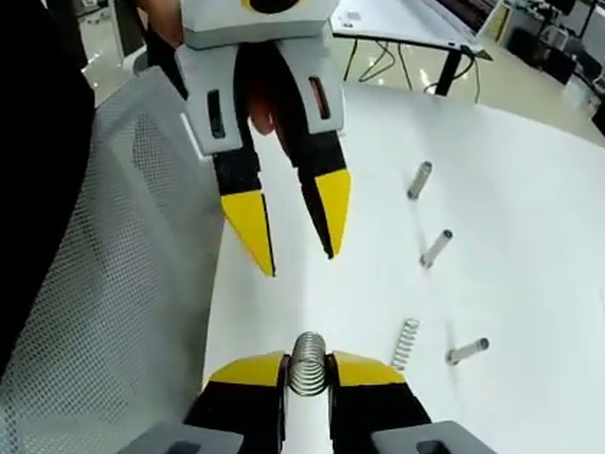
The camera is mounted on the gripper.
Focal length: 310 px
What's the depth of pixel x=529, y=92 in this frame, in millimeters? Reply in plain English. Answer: Looking through the camera, pixel x=529, y=92 is about 2480 mm away.
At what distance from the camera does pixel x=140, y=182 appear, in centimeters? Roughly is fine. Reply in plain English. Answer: Measured from the camera, pixel x=140, y=182 is 26 cm away.
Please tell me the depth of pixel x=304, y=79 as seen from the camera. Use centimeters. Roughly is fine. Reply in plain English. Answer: Pixel x=304, y=79 lies at roughly 15 cm from the camera.
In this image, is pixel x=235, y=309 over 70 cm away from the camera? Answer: Nope.
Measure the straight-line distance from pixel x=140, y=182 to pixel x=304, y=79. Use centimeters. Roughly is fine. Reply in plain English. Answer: As the crow flies, pixel x=140, y=182 to pixel x=304, y=79 is 20 cm.
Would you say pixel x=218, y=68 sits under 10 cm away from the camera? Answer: Nope.
